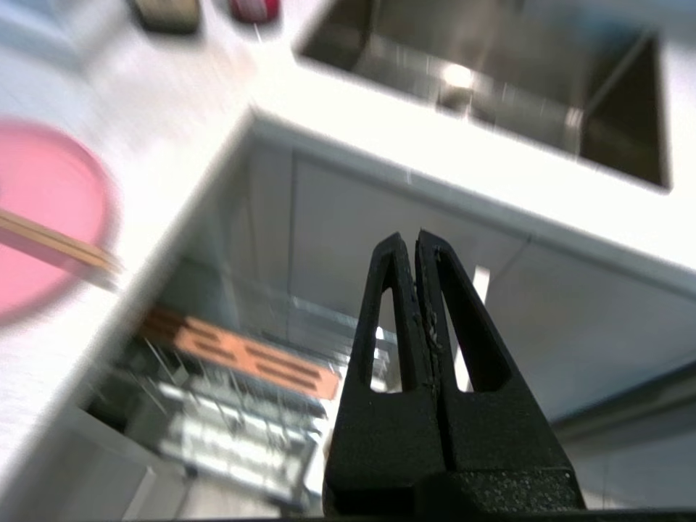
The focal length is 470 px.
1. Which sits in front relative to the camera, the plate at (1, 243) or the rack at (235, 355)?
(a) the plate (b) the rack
(a) the plate
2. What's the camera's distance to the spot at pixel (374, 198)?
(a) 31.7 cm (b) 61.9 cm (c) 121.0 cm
(b) 61.9 cm
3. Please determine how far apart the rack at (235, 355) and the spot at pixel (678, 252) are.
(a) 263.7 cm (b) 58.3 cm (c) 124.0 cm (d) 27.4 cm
(b) 58.3 cm
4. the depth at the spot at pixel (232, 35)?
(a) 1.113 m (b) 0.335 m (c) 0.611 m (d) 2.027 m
(c) 0.611 m
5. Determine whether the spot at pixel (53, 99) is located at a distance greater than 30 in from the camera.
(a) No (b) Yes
(a) No
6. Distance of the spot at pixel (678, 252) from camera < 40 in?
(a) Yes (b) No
(a) Yes
